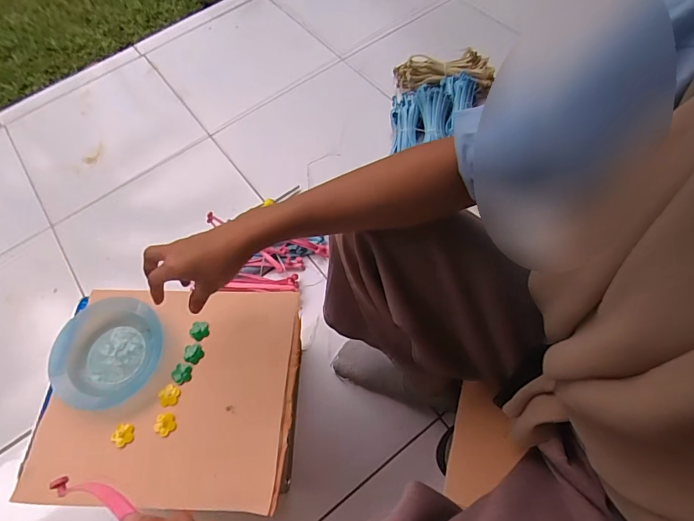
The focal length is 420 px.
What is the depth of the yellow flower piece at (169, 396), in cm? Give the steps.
Edges: (169, 383), (169, 406)
True span ≈ 2.6 cm
Span in pixels = 406 − 383 = 23 px
Depth = focal length × true span ÷ span in pixels = 420 × 2.6 ÷ 23 = 47.5 cm
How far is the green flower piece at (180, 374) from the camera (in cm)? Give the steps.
Edges: (180, 362), (180, 385)
True span ≈ 2.6 cm
Span in pixels = 385 − 362 = 23 px
Depth = focal length × true span ÷ span in pixels = 420 × 2.6 ÷ 23 = 47.5 cm
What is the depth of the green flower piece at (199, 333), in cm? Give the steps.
Edges: (199, 321), (199, 341)
True span ≈ 2.5 cm
Span in pixels = 341 − 321 = 20 px
Depth = focal length × true span ÷ span in pixels = 420 × 2.5 ÷ 20 = 52.5 cm
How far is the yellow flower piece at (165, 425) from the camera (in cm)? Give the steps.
Edges: (165, 412), (165, 437)
True span ≈ 2.7 cm
Span in pixels = 437 − 412 = 25 px
Depth = focal length × true span ÷ span in pixels = 420 × 2.7 ÷ 25 = 45.4 cm
